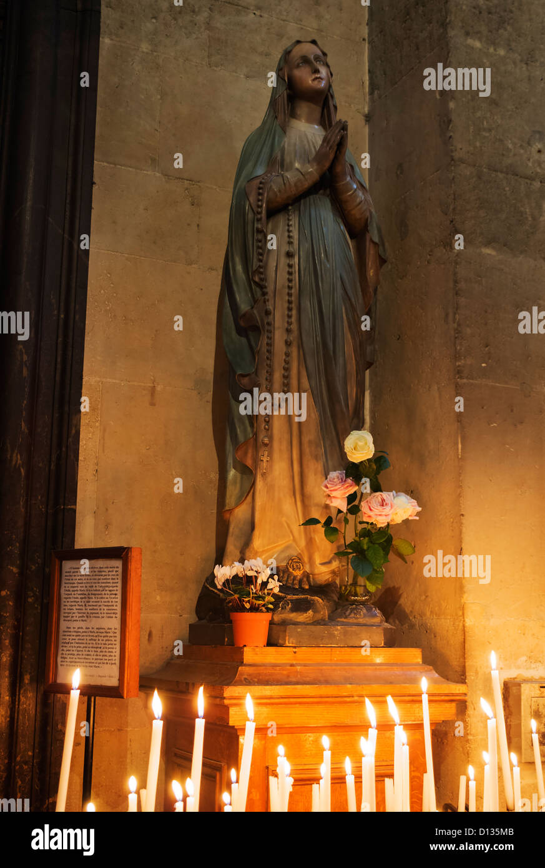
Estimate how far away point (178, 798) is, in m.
1.622
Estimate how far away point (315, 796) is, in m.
1.782
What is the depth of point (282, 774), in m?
1.625
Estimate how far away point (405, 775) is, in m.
1.613
